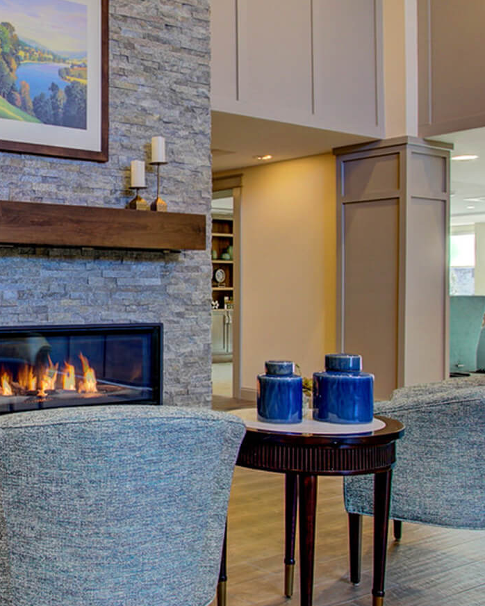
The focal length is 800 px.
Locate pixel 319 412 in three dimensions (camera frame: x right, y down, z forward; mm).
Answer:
(229, 330, 2454)

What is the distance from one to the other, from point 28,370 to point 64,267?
0.56 m

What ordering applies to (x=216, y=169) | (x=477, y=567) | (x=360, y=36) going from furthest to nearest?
(x=216, y=169) → (x=360, y=36) → (x=477, y=567)

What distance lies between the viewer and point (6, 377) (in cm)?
396

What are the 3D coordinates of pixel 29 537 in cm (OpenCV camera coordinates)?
(-47, 51, 173)

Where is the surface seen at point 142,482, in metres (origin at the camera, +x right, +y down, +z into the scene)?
(-0.22, 0.39, 1.73)

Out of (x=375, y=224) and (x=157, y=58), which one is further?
(x=375, y=224)

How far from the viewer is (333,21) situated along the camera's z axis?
579 cm

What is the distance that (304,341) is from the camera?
6.83 meters

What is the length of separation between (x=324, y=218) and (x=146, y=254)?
2626 millimetres

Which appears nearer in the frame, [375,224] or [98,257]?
[98,257]

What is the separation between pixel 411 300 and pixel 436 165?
1.08 m

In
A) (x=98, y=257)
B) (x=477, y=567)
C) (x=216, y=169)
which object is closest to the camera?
(x=477, y=567)

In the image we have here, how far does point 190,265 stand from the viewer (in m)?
4.57

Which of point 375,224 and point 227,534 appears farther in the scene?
point 375,224

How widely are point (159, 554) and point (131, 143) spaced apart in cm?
291

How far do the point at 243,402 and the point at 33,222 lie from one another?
149 inches

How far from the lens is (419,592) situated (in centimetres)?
279

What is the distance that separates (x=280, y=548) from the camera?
127 inches

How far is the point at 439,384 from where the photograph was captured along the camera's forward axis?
3.38 m

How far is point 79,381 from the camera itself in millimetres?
4220

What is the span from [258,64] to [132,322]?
2096mm

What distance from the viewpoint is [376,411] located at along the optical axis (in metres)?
2.69
